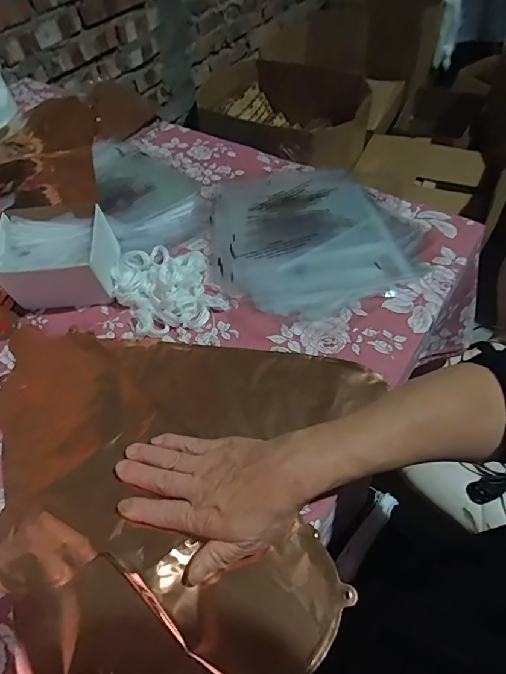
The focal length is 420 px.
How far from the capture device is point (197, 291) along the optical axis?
19.62 inches

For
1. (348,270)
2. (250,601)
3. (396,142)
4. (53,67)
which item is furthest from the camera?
(396,142)

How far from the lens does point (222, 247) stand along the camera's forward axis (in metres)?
0.553

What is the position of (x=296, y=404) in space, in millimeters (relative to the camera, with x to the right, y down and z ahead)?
(44, 68, 422)

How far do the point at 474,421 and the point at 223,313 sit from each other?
0.931ft

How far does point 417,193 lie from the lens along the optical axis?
125.1 cm

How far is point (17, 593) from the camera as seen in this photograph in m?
0.337

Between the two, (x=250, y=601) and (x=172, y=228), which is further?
(x=172, y=228)

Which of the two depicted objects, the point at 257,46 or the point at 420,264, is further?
the point at 257,46

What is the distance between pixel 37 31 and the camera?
3.168 ft

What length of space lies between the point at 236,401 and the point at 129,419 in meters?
0.109

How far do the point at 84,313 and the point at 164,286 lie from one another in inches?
4.10

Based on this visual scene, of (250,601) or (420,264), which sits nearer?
(250,601)

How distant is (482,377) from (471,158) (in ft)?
4.091

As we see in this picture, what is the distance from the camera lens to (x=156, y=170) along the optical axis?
653 mm

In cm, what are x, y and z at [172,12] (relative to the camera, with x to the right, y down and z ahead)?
(-23.6, -95.6, 123.0)

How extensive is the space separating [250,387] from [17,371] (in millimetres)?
261

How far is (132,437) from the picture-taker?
413 mm

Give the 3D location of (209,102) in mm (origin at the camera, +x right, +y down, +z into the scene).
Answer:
(-150, -809, 1443)

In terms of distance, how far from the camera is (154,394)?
43.1cm

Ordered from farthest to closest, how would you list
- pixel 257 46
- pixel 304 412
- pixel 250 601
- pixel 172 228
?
pixel 257 46 > pixel 172 228 > pixel 304 412 > pixel 250 601

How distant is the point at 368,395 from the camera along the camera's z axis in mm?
420

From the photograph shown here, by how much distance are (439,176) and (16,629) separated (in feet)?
5.235
